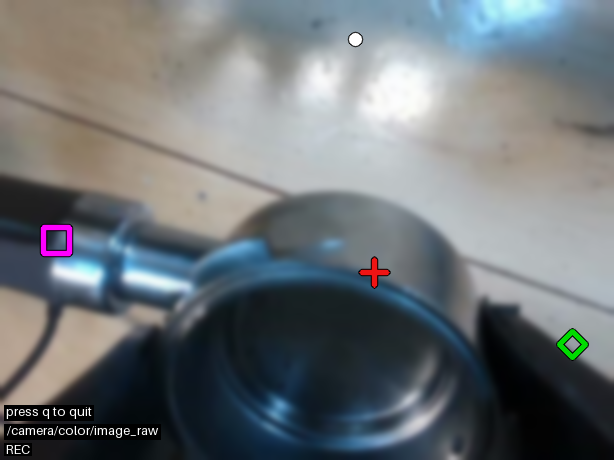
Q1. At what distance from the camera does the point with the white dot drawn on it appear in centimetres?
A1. Approx. 24 cm.

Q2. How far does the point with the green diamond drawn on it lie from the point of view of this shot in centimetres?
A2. Approx. 26 cm.

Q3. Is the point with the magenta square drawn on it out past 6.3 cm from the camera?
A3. Yep.

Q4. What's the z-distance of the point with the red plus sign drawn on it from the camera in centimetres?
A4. Approx. 9 cm.

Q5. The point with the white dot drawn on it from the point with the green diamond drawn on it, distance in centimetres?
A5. Approx. 16 cm.

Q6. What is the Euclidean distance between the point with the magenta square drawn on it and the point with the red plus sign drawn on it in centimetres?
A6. Approx. 7 cm.

